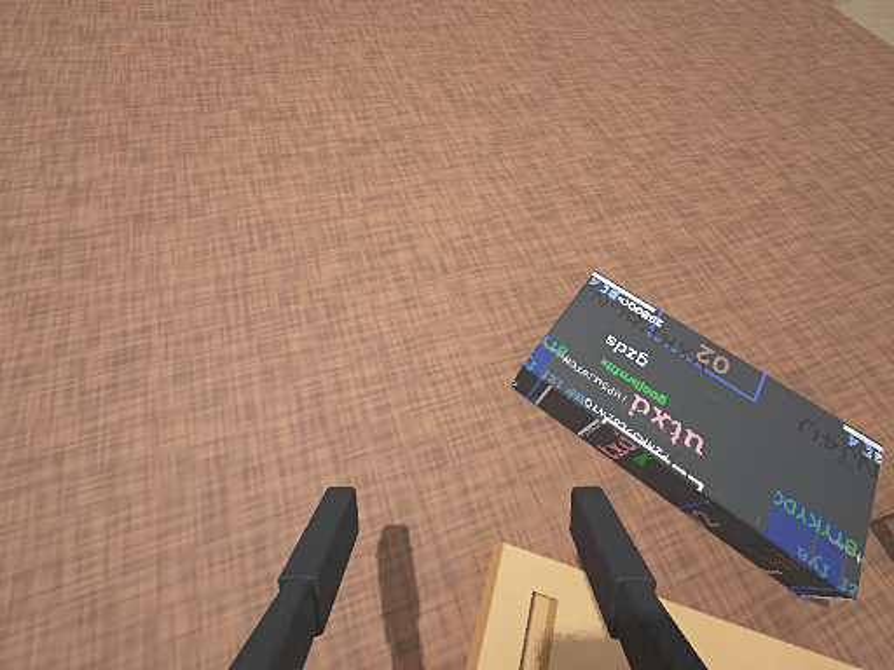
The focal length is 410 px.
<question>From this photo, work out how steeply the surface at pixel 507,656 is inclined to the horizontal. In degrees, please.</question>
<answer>0°</answer>
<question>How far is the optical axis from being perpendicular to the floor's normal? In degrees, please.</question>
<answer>60°</answer>
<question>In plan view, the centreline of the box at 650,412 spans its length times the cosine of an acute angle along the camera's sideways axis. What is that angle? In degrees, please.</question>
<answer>38°</answer>
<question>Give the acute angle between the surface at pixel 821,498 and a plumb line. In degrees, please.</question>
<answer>90°</answer>
